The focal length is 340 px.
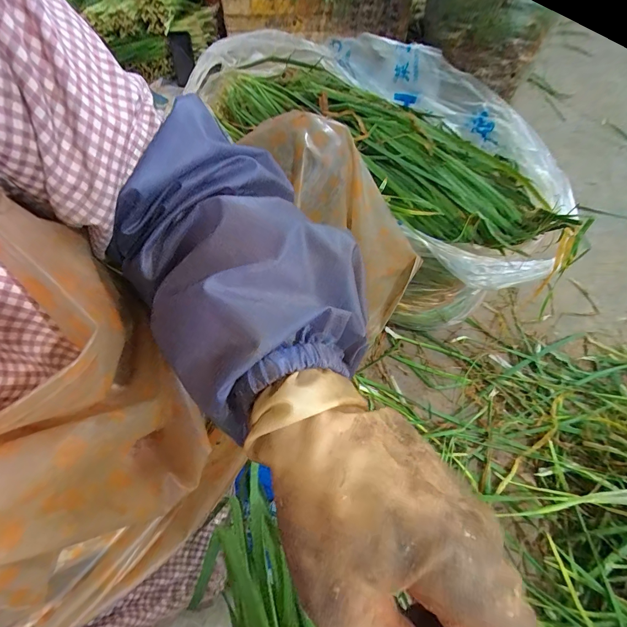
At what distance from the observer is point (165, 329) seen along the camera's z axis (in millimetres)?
186

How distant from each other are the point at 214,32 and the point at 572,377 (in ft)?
4.511

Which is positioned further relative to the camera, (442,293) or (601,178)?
(601,178)

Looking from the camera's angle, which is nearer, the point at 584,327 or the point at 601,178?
the point at 584,327

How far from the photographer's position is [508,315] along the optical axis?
0.725 m

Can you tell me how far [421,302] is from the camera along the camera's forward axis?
1.877ft

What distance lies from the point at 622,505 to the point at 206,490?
0.596 m

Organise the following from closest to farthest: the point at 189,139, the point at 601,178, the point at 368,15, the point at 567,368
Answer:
the point at 189,139, the point at 567,368, the point at 601,178, the point at 368,15

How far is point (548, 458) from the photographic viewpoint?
1.862 feet

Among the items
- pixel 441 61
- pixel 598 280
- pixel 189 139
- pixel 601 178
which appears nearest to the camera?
pixel 189 139

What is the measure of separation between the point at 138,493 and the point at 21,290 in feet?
0.495

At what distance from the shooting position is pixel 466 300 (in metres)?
0.628

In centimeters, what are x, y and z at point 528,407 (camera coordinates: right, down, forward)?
(39.0, 17.2, 61.4)

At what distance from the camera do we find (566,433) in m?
0.579

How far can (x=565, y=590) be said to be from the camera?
0.465 meters

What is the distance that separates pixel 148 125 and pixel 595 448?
29.16 inches

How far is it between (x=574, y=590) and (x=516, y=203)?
0.541 metres

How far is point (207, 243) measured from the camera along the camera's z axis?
183 mm

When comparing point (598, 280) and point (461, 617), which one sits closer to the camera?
point (461, 617)

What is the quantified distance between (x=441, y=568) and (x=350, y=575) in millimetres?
29

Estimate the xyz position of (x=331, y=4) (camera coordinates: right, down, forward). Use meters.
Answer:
(0.048, -0.829, 0.903)

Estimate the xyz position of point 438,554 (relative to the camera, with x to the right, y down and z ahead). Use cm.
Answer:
(4.0, 7.6, 10.7)

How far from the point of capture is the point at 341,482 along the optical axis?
0.122m
